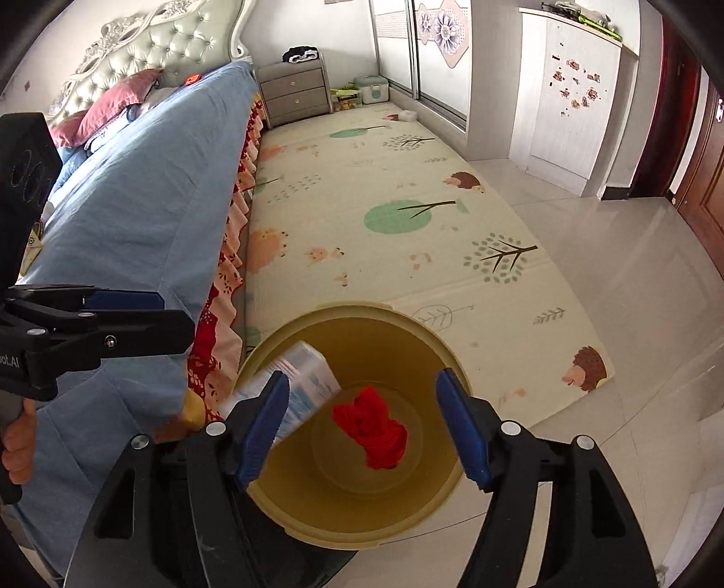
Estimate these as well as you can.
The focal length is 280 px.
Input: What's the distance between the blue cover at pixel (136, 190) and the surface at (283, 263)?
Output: Approx. 49 cm
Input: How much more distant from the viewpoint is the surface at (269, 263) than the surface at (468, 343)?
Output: Approx. 19 cm
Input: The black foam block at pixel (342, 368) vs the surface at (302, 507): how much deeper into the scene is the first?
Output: There isn't a black foam block in this view.
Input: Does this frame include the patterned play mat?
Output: Yes
